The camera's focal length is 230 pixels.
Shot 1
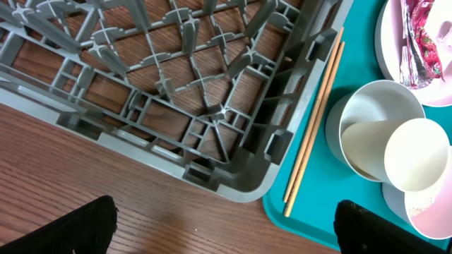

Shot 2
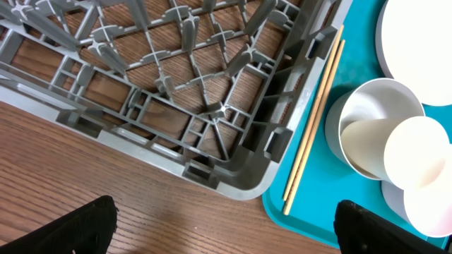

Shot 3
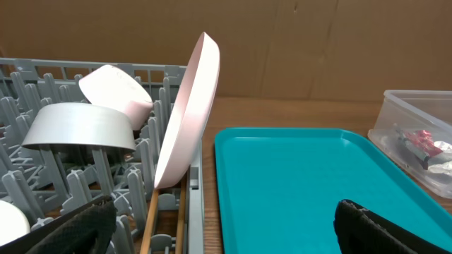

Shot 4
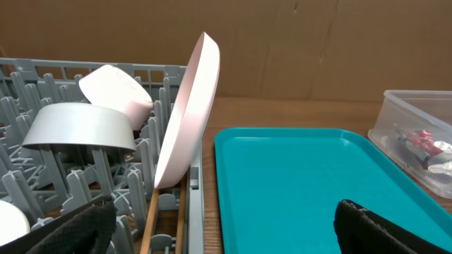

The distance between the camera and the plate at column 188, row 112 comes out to 19 centimeters.
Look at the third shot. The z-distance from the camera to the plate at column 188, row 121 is 19 centimeters.
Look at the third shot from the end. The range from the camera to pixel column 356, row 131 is 27 centimeters.
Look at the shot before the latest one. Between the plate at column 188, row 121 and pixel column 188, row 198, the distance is 6 centimeters.
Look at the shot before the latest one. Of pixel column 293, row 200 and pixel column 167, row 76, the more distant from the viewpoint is pixel column 167, row 76.
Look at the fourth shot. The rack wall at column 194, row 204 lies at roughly 17 centimeters from the camera.
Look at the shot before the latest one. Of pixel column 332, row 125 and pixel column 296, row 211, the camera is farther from pixel column 332, row 125.
